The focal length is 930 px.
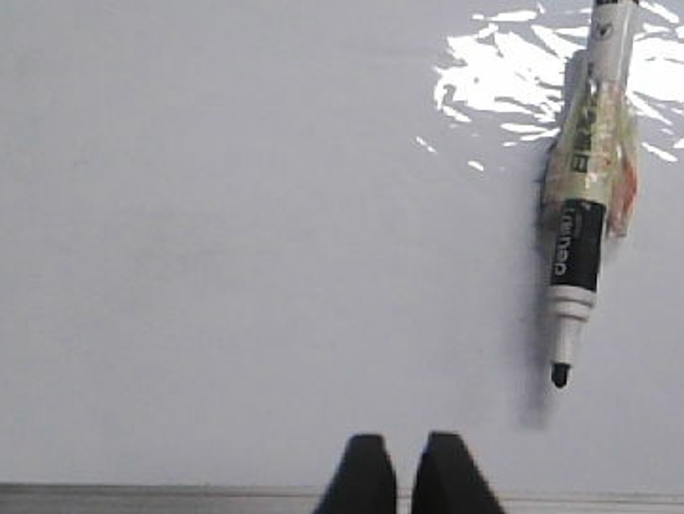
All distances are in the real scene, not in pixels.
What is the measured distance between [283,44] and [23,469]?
15.3 cm

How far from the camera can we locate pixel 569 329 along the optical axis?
266 millimetres

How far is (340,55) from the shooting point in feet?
1.022

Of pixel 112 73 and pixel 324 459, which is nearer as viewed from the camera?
pixel 324 459

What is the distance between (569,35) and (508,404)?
5.06 inches

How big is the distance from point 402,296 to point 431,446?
0.179 meters

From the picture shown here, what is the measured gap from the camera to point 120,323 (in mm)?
285

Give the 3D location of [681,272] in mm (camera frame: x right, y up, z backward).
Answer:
(110, -5, -297)

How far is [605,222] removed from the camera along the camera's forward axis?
27.6 centimetres

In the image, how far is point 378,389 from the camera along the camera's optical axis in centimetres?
28.0

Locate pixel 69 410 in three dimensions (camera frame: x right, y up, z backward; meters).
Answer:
(-0.078, -0.044, -0.278)

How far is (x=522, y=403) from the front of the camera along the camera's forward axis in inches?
11.07

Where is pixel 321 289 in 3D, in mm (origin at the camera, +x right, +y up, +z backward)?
(-6, -10, -289)

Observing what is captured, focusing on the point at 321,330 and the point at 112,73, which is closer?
the point at 321,330

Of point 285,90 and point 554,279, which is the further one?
point 285,90

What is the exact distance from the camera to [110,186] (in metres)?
0.298

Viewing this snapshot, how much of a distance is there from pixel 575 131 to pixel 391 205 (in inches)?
2.43

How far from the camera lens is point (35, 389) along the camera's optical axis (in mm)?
280

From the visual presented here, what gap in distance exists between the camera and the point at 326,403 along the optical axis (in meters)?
0.279

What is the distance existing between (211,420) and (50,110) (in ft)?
0.368

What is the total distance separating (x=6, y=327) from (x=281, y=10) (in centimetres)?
13.3
